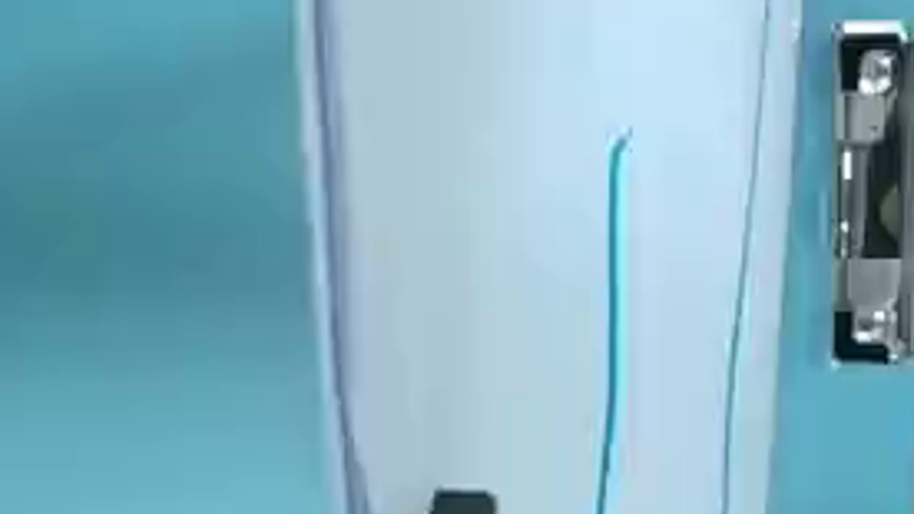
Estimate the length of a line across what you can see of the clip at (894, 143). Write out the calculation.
Physical span ≈ 9.6 cm
Opposite edges: (894, 24), (894, 359)
Apparent span = 359 - 24 = 335 px
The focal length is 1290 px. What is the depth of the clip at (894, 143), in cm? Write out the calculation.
Distance from the camera = focal length × physical span / apparent span = 1290 × 9.6 / 335 = 37.0 cm
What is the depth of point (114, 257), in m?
0.37
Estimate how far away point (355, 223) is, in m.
0.12
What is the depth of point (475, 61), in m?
0.17
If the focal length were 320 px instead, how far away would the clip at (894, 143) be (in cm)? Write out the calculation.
Distance from the camera = focal length × physical span / apparent span = 320 × 9.6 / 335 = 9.2 cm
